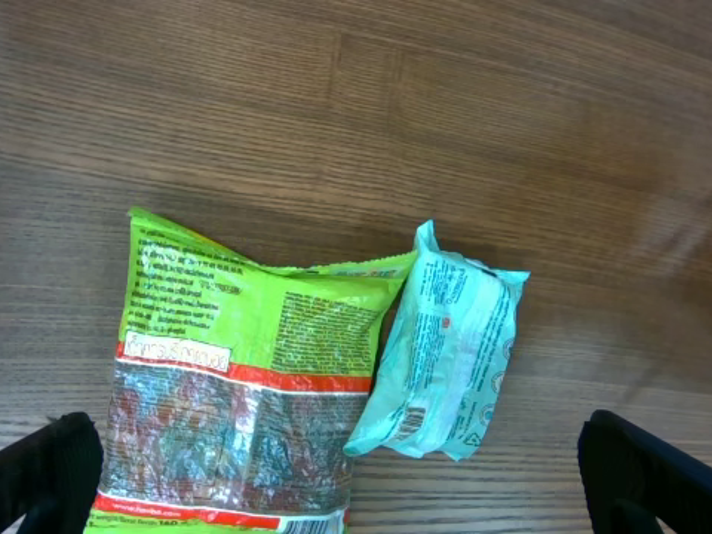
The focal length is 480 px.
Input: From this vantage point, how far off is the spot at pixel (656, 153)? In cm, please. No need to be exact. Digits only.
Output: 33
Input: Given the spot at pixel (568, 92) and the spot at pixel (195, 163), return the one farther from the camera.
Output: spot at pixel (568, 92)
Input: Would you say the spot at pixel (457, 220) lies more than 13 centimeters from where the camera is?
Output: Yes
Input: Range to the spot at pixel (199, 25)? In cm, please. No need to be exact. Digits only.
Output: 24
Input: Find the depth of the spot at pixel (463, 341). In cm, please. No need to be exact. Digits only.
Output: 25
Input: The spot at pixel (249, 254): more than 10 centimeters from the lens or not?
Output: Yes
